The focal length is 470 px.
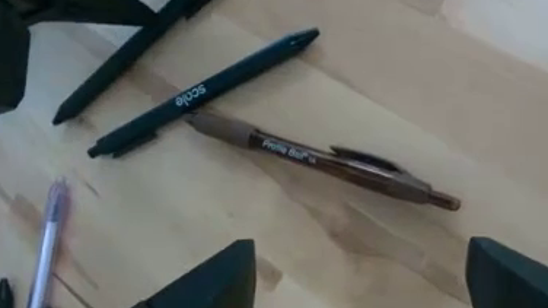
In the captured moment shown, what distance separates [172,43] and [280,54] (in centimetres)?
6.8

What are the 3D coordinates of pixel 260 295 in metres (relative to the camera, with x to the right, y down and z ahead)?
(-0.006, 0.066, 0.222)

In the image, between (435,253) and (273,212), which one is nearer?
(435,253)

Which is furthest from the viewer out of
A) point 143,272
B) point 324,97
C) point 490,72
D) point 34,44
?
point 34,44

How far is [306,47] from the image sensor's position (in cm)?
22.8

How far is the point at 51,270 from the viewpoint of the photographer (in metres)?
0.284

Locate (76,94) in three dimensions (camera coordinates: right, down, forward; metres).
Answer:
(-0.111, -0.033, 0.286)

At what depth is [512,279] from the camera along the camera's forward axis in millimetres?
80

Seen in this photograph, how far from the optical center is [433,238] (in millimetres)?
189

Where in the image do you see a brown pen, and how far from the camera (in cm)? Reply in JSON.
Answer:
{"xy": [330, 161], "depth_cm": 21.1}

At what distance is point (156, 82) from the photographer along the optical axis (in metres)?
0.267

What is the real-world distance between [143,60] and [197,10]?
0.041 metres

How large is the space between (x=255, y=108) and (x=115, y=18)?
3.15 inches

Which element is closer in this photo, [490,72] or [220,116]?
[490,72]

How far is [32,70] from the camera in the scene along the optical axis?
0.313 metres

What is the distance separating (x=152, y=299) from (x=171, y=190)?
7.15 inches

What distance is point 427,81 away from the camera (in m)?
0.199

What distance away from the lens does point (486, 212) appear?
0.595ft
